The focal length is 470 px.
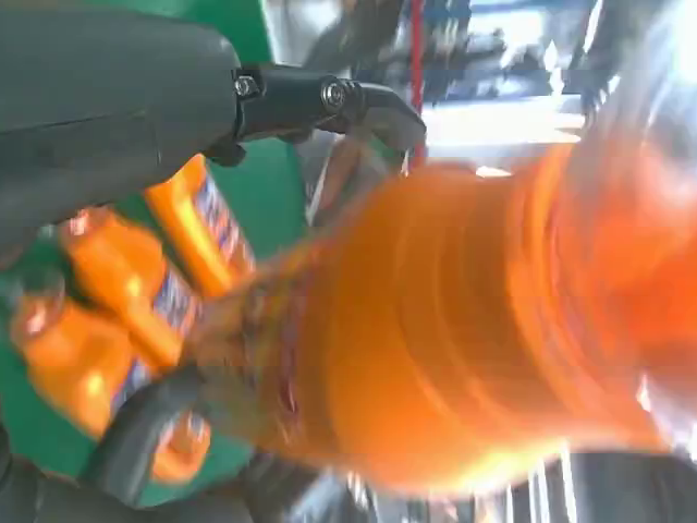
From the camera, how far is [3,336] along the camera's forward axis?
32.0cm

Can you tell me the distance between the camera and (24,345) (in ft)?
1.033

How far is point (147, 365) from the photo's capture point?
1.388ft

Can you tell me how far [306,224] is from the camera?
3.347 feet

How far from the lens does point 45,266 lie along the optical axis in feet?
1.169

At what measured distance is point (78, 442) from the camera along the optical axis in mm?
391
